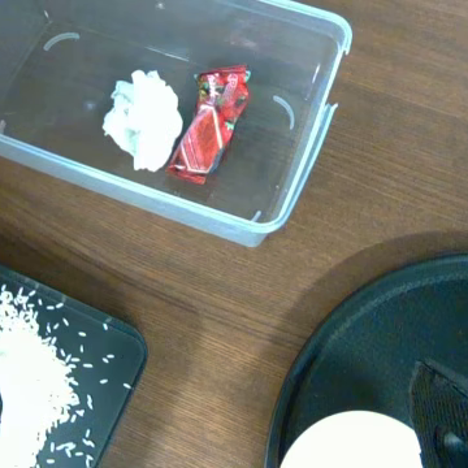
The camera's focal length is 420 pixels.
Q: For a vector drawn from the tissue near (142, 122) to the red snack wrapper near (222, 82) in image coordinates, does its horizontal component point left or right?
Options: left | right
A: right
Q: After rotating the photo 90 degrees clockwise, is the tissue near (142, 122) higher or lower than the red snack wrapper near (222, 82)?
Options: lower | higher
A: higher
